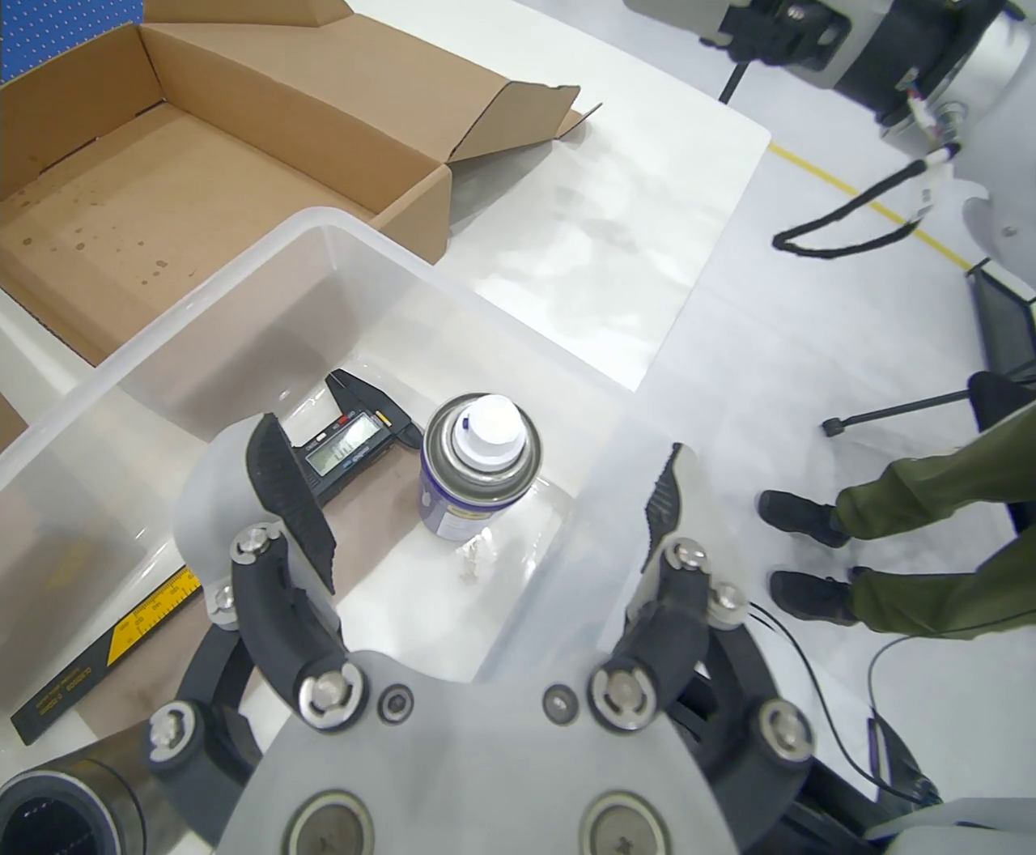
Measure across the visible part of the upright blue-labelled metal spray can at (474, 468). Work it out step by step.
True size ≈ 4.1 cm
Edges: (433, 416), (507, 508)
Size in the image = √((507 - 433)² + (508 - 416)²) = 118 px
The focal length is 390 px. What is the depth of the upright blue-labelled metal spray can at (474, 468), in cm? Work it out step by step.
Depth = focal length × true size / size in the image = 390 × 4.1 / 118 = 13.6 cm
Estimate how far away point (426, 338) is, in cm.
20.3
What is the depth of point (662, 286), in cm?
32.1
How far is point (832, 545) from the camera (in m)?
1.01
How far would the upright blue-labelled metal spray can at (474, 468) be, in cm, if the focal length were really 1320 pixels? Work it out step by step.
Depth = focal length × true size / size in the image = 1320 × 4.1 / 118 = 45.9 cm
